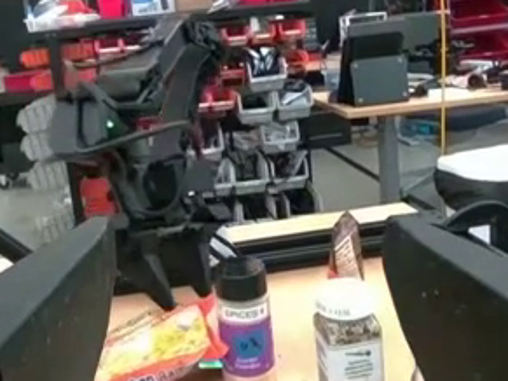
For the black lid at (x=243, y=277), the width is 41 mm.
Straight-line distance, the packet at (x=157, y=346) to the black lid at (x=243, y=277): 108 mm.
